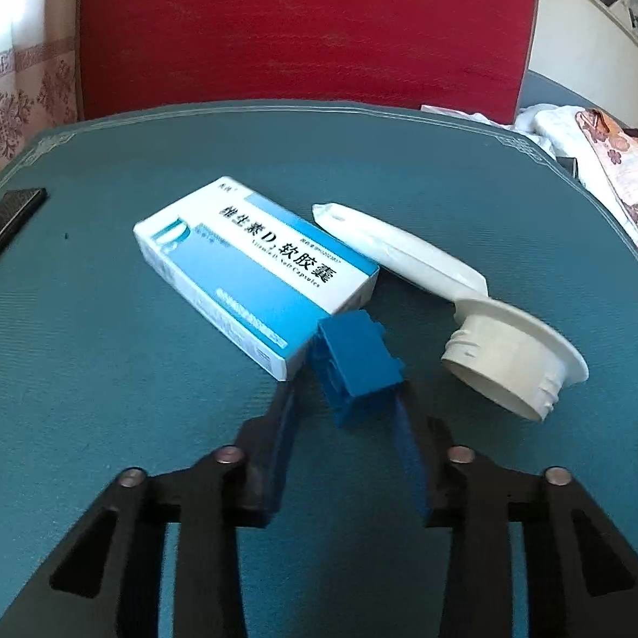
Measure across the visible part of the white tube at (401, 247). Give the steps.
Real size ≈ 1.7 cm
Edge pixels: (389, 269), (409, 233)
Size in pixels = √((409 − 389)² + (269 − 233)²) = 41 px
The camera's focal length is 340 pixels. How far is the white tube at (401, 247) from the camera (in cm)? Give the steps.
Distance from the camera = focal length × real size ÷ size in pixels = 340 × 1.7 ÷ 41 = 14.1 cm
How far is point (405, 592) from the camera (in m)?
0.08
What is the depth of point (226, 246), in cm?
14.3
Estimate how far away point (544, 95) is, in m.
1.28
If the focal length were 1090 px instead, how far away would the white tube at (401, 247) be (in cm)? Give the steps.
Distance from the camera = focal length × real size ÷ size in pixels = 1090 × 1.7 ÷ 41 = 45.2 cm
